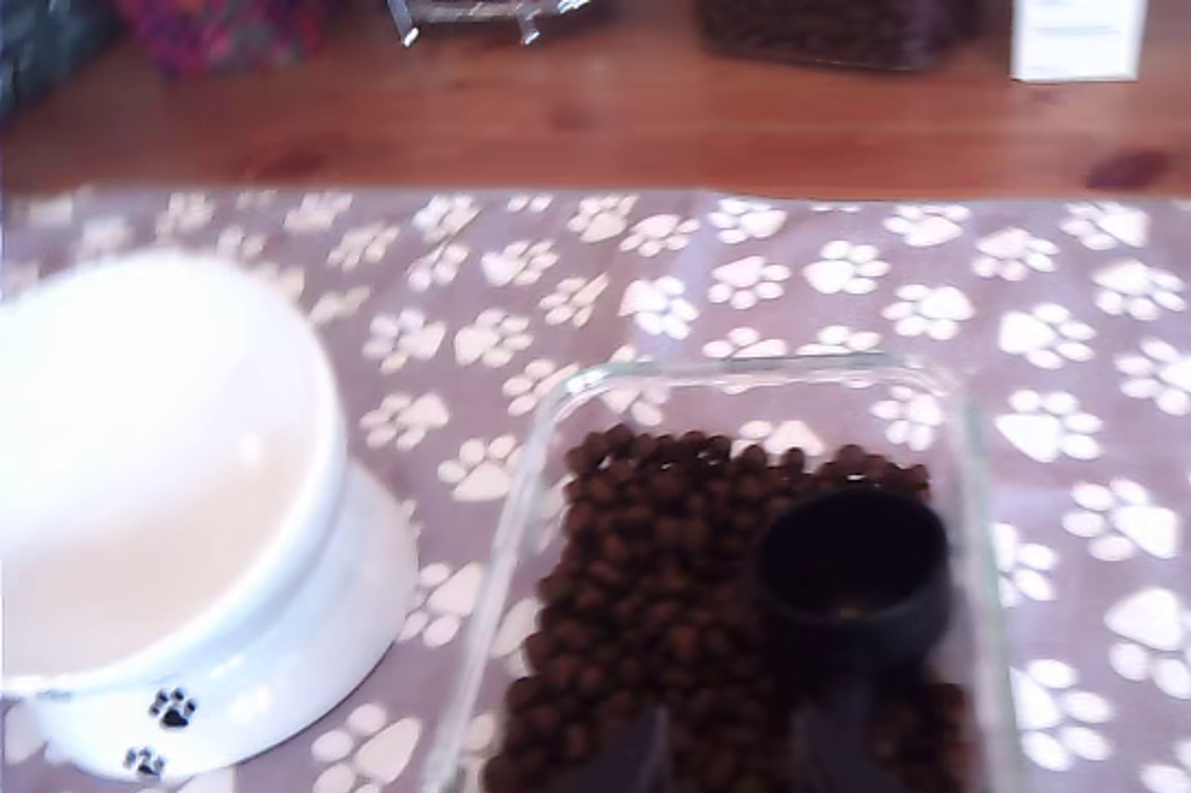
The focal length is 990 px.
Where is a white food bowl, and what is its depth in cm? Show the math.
Pixel: (211, 568)
Endpoints: (207, 259), (207, 769)
Span in the image = 769 - 259 = 510 px
Physical span ≈ 14.3 cm
Depth = focal length × physical span / span in the image = 990 × 14.3 / 510 = 27.8 cm
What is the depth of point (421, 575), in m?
0.32
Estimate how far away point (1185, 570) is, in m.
0.28
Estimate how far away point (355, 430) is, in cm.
36.4
